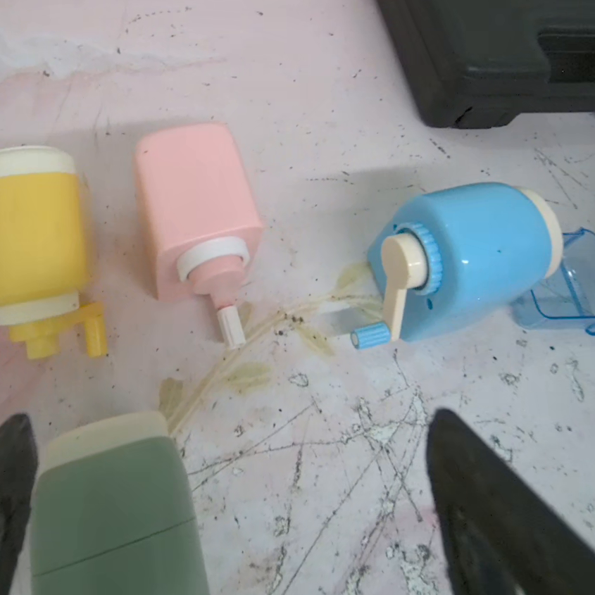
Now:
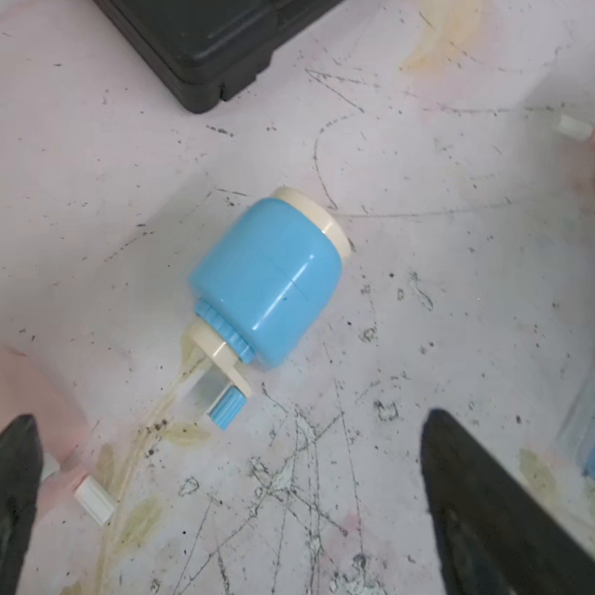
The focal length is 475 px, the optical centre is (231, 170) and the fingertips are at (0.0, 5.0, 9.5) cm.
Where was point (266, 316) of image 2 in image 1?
[476, 258]
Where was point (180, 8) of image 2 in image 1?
[472, 31]
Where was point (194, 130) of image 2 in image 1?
[418, 135]
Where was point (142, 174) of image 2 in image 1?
[362, 140]
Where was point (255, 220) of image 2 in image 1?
[490, 189]
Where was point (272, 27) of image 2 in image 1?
[540, 87]
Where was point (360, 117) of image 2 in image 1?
[571, 211]
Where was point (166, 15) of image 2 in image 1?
[458, 29]
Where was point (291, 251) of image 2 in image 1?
[516, 224]
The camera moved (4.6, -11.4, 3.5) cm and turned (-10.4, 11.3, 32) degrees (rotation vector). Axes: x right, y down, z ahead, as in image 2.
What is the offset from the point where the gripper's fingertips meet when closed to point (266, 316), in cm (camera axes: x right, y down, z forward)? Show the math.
Same point in image 1: (476, 258)
Lens distortion: small
Corrected for the turn = (476, 258) rotated by (10.4, -11.3, -32) degrees = (358, 63)
Disparity in y = 63 - 316 = -253 px
Pixels from centre = 63 - 170 = -107 px
Depth = (focal length * move down - pixels from centre * move ahead) / disparity = (475 * (-11.4) - (-107) * 3.5) / (-253) = (-5415 - (-374.5)) / (-253) = -5040.5 / (-253) = 19.9 cm
Right of the camera ~ 1.4 cm
Down from the camera ~ 5.7 cm
From the fingertips = (right, down, depth) - fingertips = (1.4, 5.7, 19.9) - (0.0, 5.0, 9.5) = (1.4, 0.7, 10.4) cm
Is that point where the fingertips would close? no
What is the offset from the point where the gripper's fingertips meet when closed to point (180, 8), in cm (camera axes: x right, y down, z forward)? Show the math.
Same point in image 1: (472, 31)
Lens distortion: small
Corrected for the turn = (472, 31) rotated by (10.4, -11.3, -32) degrees = (250, -141)
Disparity in y = -141 - 8 = -149 px
Pixels from centre = -141 - 170 = -311 px
Depth = (focal length * move down - pixels from centre * move ahead) / disparity = (475 * (-11.4) - (-311) * 3.5) / (-149) = (-5415 - (-1088.5)) / (-149) = -4326.5 / (-149) = 29.0 cm
Right of the camera ~ -3.1 cm
Down from the camera ~ -9.3 cm
From the fingertips = (right, down, depth) - fingertips = (-3.1, -9.3, 29.0) - (0.0, 5.0, 9.5) = (-3.1, -14.3, 19.5) cm
Is that point where the fingertips would close? no
